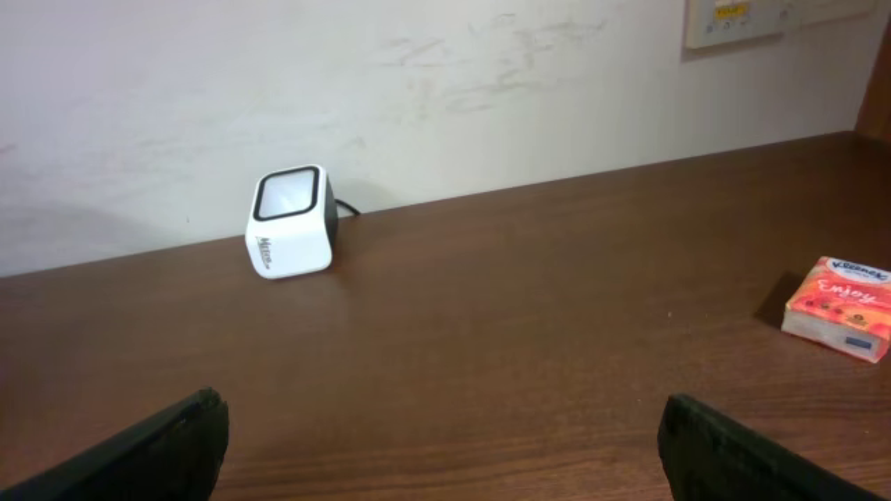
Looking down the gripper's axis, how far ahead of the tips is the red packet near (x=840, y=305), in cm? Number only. 18.4
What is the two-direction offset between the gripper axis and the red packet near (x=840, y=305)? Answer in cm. right 26.3; down 8.6
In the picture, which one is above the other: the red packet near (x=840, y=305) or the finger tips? the red packet near (x=840, y=305)
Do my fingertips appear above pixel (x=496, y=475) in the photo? yes
